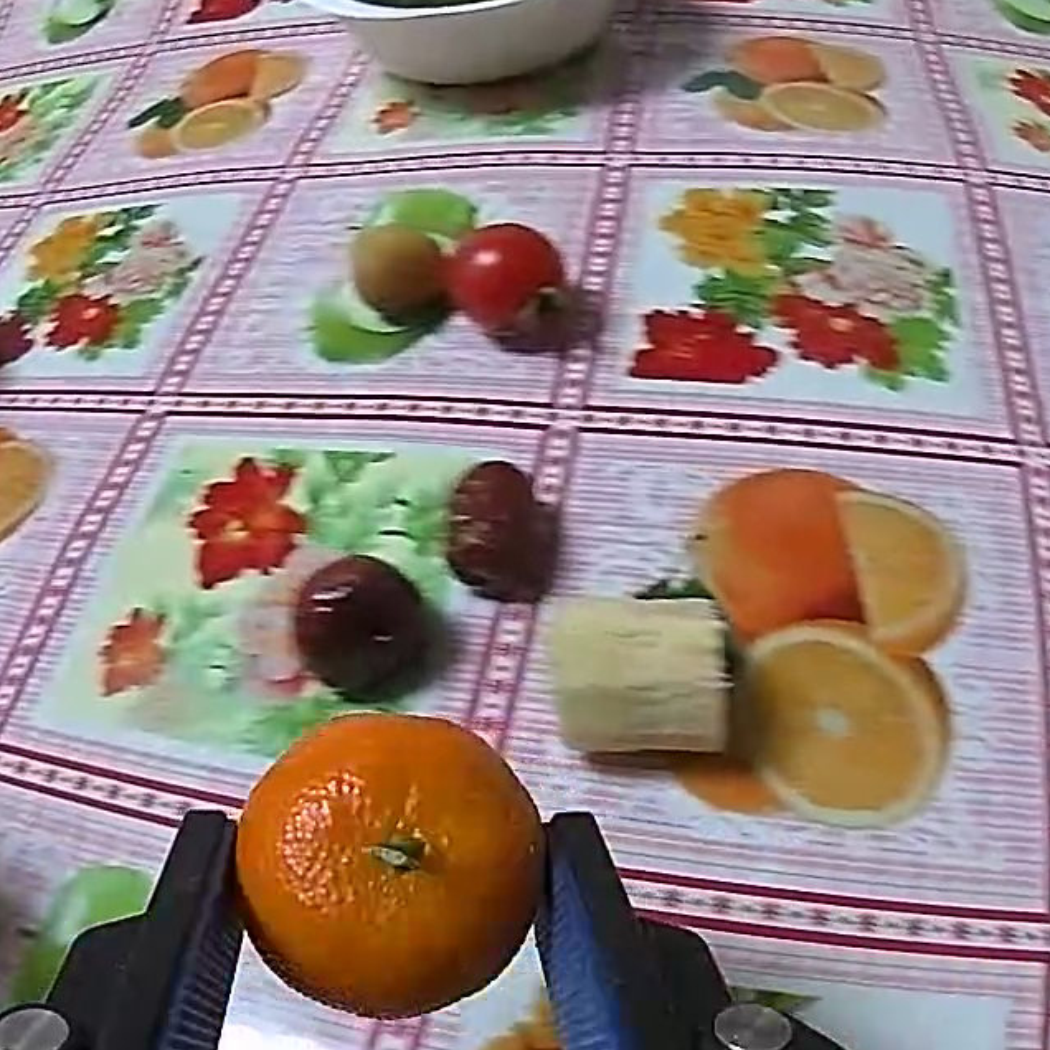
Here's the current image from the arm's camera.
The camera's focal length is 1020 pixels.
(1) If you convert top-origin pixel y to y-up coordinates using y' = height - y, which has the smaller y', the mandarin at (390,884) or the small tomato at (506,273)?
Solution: The mandarin
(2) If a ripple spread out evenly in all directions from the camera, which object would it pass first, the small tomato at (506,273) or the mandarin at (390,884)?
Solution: The mandarin
